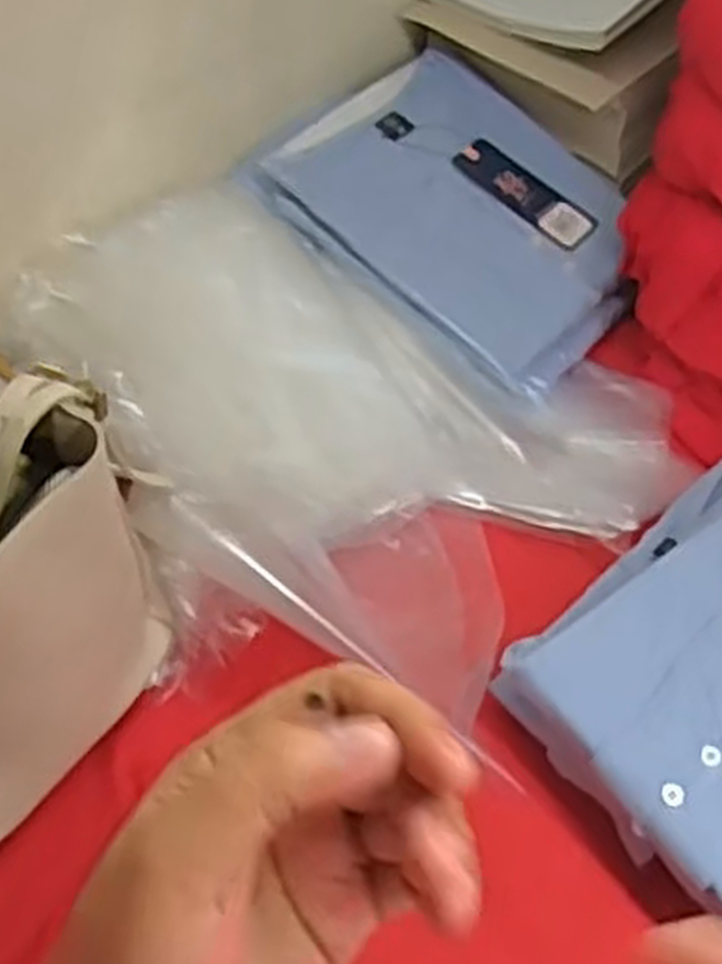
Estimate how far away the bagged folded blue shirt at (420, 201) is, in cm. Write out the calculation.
Edge pixels: (334, 110), (608, 327)
True span ≈ 27.8 cm
Apparent span = √((608 - 334)² + (327 - 110)²) = 350 px
Focal length ≈ 1140 px
Distance from the camera = focal length · true span / apparent span = 1140 · 27.8 / 350 = 90.5 cm
